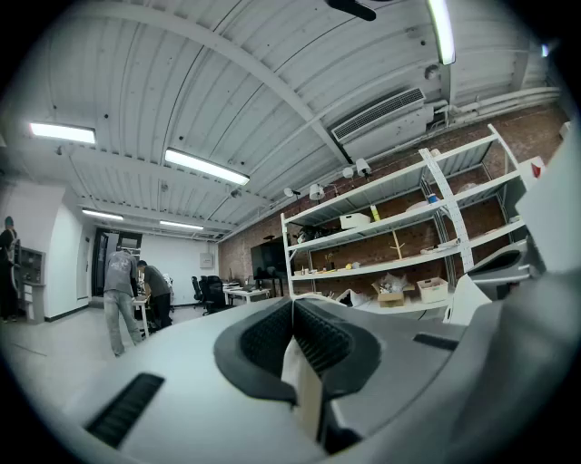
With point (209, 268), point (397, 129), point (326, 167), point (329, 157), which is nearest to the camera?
point (397, 129)

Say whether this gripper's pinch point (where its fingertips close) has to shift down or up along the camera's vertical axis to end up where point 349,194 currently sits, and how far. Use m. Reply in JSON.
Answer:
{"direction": "up", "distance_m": 0.464}

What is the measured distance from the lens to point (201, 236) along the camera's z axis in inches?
181.38

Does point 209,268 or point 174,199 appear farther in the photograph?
point 209,268

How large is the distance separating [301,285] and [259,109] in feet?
9.05

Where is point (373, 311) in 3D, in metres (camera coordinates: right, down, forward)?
(0.771, 0.753, 1.065)

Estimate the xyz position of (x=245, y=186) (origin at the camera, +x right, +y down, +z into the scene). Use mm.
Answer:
(-933, -924, 2644)

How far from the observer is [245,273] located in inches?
144.70

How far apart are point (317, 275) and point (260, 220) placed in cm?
244.1

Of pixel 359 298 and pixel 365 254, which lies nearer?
pixel 359 298

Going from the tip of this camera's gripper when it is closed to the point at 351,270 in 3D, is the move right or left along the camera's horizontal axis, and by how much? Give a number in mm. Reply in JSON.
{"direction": "right", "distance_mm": 604}

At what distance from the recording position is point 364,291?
1.72m

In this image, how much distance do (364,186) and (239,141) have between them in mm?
1704

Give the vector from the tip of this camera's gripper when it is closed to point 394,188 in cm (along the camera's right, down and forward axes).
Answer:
(123.4, -57.7, 127.4)

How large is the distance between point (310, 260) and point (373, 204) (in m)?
1.34

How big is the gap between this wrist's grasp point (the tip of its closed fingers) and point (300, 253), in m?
2.50

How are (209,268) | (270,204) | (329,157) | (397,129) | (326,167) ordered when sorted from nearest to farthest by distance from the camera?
1. (397,129)
2. (329,157)
3. (326,167)
4. (270,204)
5. (209,268)

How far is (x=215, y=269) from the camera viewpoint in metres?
4.96

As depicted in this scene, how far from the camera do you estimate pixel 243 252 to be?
3.88 m

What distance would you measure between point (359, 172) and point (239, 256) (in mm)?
3817

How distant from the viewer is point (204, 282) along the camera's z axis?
2.46 m

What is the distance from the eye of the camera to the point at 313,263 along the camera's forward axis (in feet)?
7.65

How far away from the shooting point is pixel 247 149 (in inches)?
70.58

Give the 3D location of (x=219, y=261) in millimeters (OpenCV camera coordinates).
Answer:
(-2896, 1216, 5077)

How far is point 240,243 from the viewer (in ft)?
13.45

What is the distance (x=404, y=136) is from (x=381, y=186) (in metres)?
0.96

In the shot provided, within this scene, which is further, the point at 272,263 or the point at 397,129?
the point at 272,263
